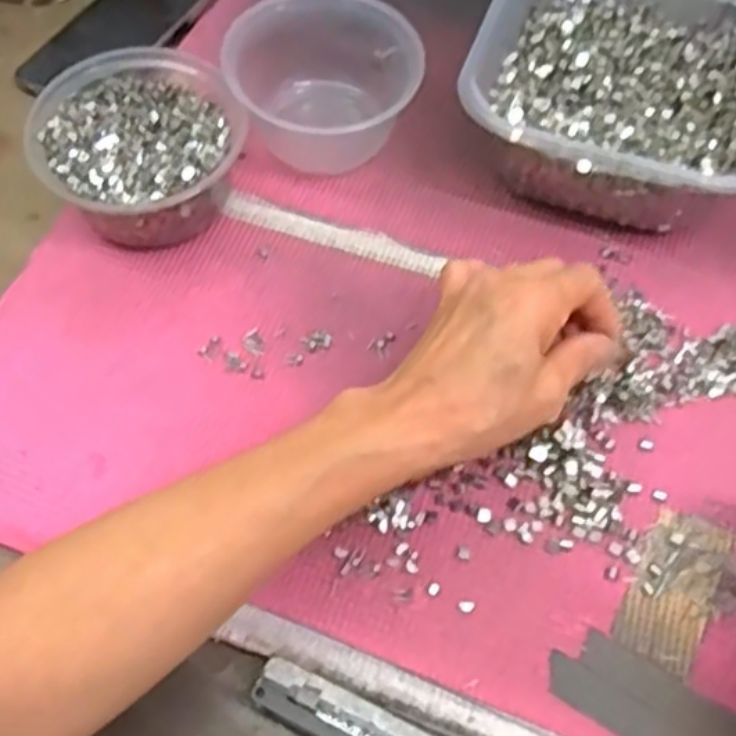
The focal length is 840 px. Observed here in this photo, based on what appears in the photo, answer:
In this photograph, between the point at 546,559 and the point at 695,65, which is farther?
the point at 695,65

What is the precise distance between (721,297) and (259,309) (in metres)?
0.26

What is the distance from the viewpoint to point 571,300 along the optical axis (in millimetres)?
380

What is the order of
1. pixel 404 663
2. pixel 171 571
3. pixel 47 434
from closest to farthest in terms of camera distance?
pixel 171 571, pixel 404 663, pixel 47 434

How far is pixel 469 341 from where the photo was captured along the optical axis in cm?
36.5

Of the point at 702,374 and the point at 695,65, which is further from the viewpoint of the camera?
the point at 695,65

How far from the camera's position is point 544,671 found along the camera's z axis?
0.37 m

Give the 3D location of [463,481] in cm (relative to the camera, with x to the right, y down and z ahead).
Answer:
(4.7, 5.6, 41.5)

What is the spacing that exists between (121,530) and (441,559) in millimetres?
156

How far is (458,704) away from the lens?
366 mm

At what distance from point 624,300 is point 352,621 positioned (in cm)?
22.9

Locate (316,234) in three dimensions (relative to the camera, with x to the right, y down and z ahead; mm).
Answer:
(-30, -77, 492)

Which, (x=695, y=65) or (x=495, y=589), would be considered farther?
(x=695, y=65)

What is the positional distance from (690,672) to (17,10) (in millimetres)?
599

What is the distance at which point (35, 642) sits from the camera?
0.939ft

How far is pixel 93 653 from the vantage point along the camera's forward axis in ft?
0.97

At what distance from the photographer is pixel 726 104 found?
499 mm

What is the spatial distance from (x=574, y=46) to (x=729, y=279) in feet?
0.56

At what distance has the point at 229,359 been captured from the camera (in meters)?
0.45

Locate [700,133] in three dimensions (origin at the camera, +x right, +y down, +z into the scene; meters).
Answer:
(0.191, -0.135, 0.489)

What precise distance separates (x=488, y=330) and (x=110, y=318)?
0.714ft

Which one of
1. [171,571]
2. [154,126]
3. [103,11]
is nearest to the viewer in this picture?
[171,571]

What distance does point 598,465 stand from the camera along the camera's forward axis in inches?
16.43
